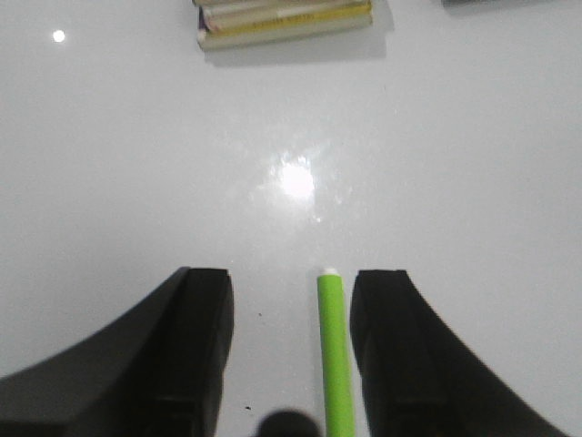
| pixel [568, 239] distance from lens (centimetres) | 28 |
| pixel [431, 95] distance from lens (centimetres) | 34 |
| pixel [216, 304] distance from lens (centimetres) | 10 |
| pixel [522, 267] distance from lens (centimetres) | 28 |
